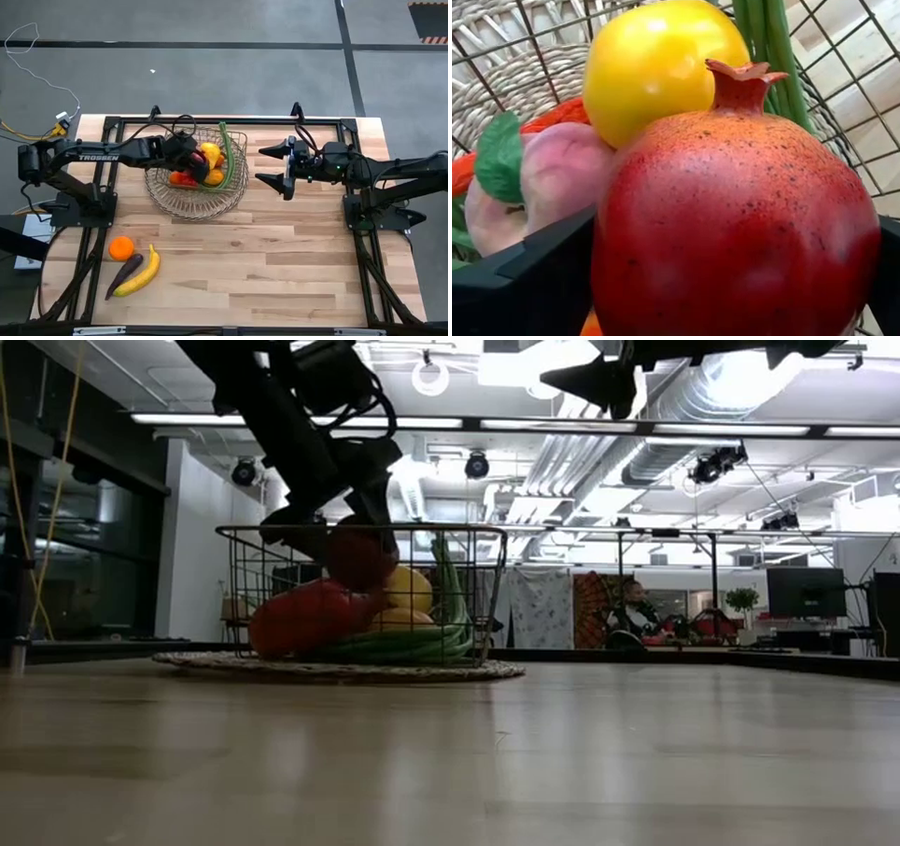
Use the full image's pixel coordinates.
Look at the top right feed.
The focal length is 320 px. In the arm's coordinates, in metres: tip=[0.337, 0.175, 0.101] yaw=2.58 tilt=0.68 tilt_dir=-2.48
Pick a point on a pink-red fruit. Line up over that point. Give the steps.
Pink-red fruit: at (564, 174)
Where the gripper would land: (732, 217)
Offset right in the image ≈ -0.059 m
Offset up in the image ≈ 0.017 m
Image right, in the arm's axes = (cos(yaw), sin(yaw)) = (cos(2.58), sin(2.58)) = (-0.846, 0.533)
Image up, in the arm's axes = (-sin(yaw), cos(yaw)) = (-0.533, -0.846)
Move = offset right × image right + offset up × image up = -0.059 × (-0.846, 0.533) + 0.017 × (-0.533, -0.846) = (0.041, -0.046) m
Goal = tip + move = (0.337, 0.175) + (0.041, -0.046) = (0.378, 0.129) m
Distance to move = √(0.041² + (-0.046)²) = 0.062 m
Already lined up (within 0.02 m)? 0.062 ≥ 0.02, so no
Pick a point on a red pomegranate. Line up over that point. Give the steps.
Red pomegranate: at (730, 218)
Where the gripper would land: (732, 217)
Offset right in the image ≈ -0.016 m
Offset up in the image ≈ -0.005 m
Image right, in the arm's axes = (cos(yaw), sin(yaw)) = (cos(2.58), sin(2.58)) = (-0.846, 0.533)
Image up, in the arm's axes = (-sin(yaw), cos(yaw)) = (-0.533, -0.846)
Move = offset right × image right + offset up × image up = -0.016 × (-0.846, 0.533) + (-0.005) × (-0.533, -0.846) = (0.016, -0.004) m
Goal = tip + move = (0.337, 0.175) + (0.016, -0.004) = (0.353, 0.171) m
Distance to move = √(0.016² + (-0.004)²) = 0.016 m
Already lined up (within 0.02 m)? 0.016 < 0.02, so yes
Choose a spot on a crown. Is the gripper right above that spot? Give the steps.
Crown: at (741, 81)
Where the gripper would land: (732, 217)
Offset right in the image ≈ -0.009 m, ignoring height (the point only appears right of the landing spot because of the viewpoint)
Offset up in the image ≈ 0.032 m
Image right, in the arm's axes = (cos(yaw), sin(yaw)) = (cos(2.58), sin(2.58)) = (-0.846, 0.533)
Image up, in the arm's axes = (-sin(yaw), cos(yaw)) = (-0.533, -0.846)
Move = offset right × image right + offset up × image up = -0.009 × (-0.846, 0.533) + 0.032 × (-0.533, -0.846) = (-0.009, -0.032) m
Goal = tip + move = (0.337, 0.175) + (-0.009, -0.032) = (0.328, 0.143) m
Distance to move = √((-0.009)² + (-0.032)²) = 0.033 m
Lined up (within 0.02 m)? 0.033 ≥ 0.02, so no
